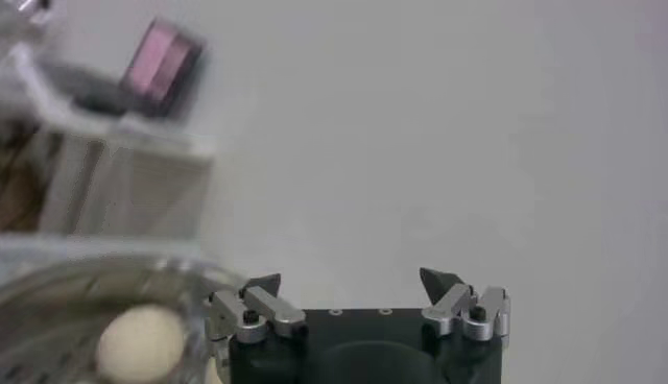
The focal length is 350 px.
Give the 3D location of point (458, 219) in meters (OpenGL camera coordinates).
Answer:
(0.180, -0.031, -0.505)

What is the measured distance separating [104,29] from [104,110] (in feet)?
2.32

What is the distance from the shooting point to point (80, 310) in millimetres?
338

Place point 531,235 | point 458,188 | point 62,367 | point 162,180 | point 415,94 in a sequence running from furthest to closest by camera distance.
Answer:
point 162,180, point 415,94, point 458,188, point 531,235, point 62,367

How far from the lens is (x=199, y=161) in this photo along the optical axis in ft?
3.12

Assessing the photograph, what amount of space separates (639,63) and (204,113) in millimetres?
926

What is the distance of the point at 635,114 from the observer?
38.0 centimetres

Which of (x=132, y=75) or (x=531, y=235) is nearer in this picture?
(x=531, y=235)

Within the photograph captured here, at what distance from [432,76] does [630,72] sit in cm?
25.1

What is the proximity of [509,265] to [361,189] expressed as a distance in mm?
270

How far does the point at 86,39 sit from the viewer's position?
1323mm

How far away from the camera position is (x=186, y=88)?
102.7 cm

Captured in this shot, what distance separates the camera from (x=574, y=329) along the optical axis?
1.308ft

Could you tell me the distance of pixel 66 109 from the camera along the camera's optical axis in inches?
27.96

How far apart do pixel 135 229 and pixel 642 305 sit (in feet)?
4.11

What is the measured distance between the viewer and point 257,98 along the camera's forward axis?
2.746 ft

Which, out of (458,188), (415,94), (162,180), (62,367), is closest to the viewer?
(62,367)

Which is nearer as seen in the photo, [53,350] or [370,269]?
[53,350]

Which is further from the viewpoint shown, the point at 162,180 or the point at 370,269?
the point at 162,180

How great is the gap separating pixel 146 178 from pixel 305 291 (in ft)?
2.48

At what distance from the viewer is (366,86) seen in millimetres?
638

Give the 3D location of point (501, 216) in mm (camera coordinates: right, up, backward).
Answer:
(225, -25, -467)

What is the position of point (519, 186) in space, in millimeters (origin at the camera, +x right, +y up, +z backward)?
(244, 16, -456)
